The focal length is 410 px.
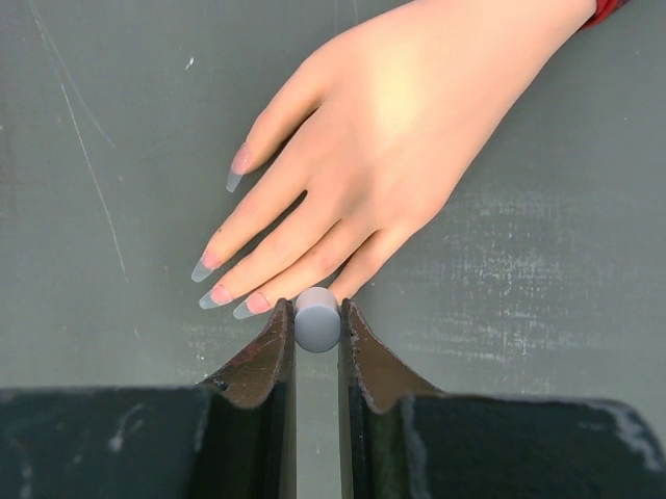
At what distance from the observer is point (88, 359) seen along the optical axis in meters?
0.234

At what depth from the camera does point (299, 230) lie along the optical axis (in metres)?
0.181

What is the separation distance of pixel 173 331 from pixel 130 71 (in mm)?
139

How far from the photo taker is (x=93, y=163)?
219mm

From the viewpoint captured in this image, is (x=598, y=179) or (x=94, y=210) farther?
(x=94, y=210)

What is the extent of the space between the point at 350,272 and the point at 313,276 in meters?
0.017

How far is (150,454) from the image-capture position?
0.031 meters

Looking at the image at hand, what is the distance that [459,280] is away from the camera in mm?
195

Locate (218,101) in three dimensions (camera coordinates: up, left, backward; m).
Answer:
(0.076, 0.058, -0.204)

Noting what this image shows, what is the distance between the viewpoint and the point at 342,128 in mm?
163

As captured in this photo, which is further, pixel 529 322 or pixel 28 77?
pixel 28 77

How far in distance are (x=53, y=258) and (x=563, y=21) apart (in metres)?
0.270

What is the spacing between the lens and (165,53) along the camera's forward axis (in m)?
0.205

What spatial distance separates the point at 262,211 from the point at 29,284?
0.158m

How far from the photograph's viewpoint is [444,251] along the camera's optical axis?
0.639 ft

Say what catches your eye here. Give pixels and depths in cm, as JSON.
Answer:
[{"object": "nails", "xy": [224, 298], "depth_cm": 20.6}]

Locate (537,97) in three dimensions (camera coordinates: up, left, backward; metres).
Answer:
(0.070, -0.091, -0.180)

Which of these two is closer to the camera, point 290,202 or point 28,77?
point 290,202
